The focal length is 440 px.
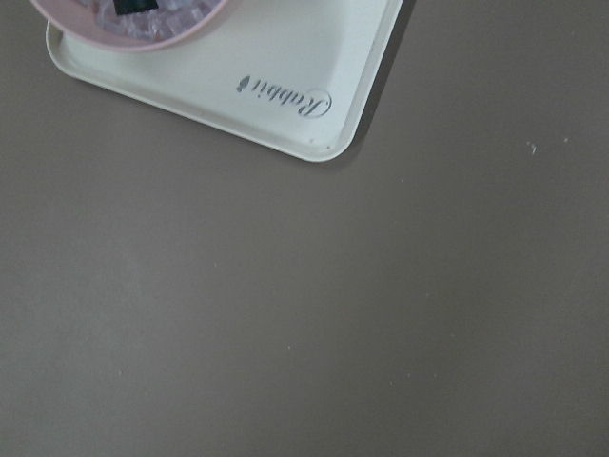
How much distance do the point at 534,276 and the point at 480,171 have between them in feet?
0.351

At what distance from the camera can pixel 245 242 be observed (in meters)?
0.439

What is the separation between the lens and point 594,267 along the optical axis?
38.5 centimetres

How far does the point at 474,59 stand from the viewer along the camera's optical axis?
367 mm

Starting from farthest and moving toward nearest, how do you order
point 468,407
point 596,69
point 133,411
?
point 133,411 → point 468,407 → point 596,69

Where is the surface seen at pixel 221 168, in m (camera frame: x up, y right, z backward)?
(0.060, -0.081, -0.427)

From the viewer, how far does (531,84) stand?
363 mm

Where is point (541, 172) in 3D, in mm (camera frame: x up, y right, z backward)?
(50, 202, -376)

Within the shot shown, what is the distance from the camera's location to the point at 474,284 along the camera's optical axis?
407 mm

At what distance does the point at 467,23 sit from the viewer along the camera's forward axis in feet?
1.187

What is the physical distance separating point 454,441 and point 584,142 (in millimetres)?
307

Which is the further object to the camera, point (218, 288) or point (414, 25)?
point (218, 288)

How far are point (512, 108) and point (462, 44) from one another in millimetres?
67

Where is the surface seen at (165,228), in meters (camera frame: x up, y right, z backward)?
(0.002, -0.143, -0.451)

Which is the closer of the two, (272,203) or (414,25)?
(414,25)

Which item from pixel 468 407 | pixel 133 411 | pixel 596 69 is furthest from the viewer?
pixel 133 411

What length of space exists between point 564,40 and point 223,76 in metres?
0.287

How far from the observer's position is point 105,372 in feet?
1.652

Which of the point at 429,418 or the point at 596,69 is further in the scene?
the point at 429,418

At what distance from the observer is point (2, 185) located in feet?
1.553

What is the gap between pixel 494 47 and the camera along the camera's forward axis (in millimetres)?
362

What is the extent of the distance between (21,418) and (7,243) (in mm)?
226

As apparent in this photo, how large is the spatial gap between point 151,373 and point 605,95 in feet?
1.677
